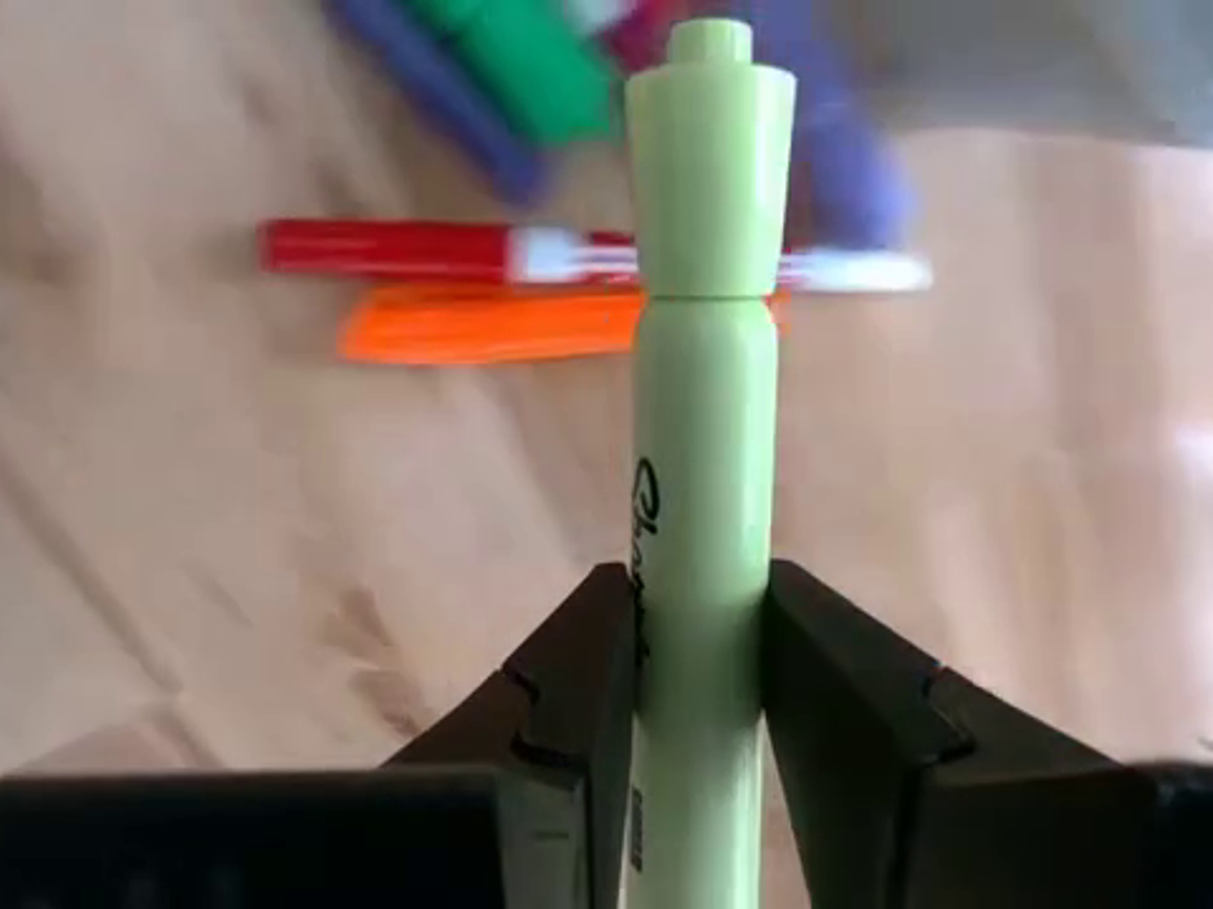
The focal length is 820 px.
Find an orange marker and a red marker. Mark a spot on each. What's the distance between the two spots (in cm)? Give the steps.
Orange marker: at (486, 321), depth ≈ 14.7 cm
Red marker: at (557, 253), depth ≈ 14.8 cm
Gap in the image plane ≈ 1.8 cm
Depth gap = 14.8 - 14.7 = 0.1 cm
Straight-line distance = √(gap in the image plane² + depth gap²) = √(1.8² + 0.1²) = 1.8 cm
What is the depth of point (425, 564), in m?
0.19
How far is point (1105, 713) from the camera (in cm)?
26.3
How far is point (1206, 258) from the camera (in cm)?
22.0
